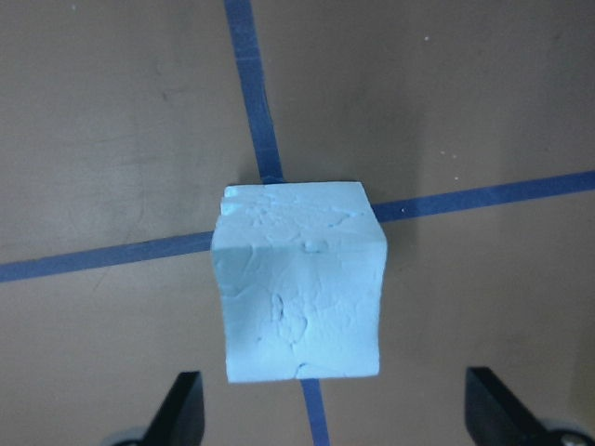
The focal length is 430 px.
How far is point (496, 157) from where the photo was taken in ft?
0.634

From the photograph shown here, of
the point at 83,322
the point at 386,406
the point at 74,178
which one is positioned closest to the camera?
the point at 74,178

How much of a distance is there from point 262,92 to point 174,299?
0.367 feet

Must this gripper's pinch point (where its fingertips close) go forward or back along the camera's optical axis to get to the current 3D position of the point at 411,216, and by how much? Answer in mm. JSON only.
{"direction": "forward", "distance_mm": 44}

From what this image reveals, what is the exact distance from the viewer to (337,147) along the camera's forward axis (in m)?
0.188

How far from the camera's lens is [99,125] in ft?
0.590

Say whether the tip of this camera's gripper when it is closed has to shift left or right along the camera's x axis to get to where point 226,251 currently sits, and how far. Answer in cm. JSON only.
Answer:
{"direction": "left", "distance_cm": 3.6}

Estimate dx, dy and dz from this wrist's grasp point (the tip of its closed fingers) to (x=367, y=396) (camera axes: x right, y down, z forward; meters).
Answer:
(0.028, 0.044, 0.093)

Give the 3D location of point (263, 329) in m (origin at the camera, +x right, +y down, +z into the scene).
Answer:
(-0.013, 0.038, 0.155)

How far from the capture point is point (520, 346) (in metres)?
0.242

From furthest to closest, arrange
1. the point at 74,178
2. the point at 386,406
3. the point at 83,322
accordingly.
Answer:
the point at 386,406, the point at 83,322, the point at 74,178

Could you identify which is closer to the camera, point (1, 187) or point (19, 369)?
point (1, 187)

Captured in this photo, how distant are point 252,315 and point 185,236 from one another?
0.225 feet

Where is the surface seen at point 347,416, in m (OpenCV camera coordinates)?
(0.029, 0.117, 0.260)

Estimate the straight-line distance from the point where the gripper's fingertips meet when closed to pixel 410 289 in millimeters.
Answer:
80

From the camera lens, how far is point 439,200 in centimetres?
20.1

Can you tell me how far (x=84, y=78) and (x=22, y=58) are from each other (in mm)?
24

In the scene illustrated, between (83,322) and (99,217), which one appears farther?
(83,322)

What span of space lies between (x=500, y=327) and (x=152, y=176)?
196mm

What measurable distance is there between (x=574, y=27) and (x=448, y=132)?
0.062 meters

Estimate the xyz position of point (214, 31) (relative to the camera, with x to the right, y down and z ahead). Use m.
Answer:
(-0.033, -0.074, 0.166)

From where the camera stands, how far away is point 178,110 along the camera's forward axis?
17.9 centimetres

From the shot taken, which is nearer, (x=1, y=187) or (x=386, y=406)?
(x=1, y=187)

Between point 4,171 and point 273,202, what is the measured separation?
4.69 inches

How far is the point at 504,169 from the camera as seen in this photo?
0.643 ft

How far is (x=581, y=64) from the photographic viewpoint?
17.7cm

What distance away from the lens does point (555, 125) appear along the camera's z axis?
188 millimetres
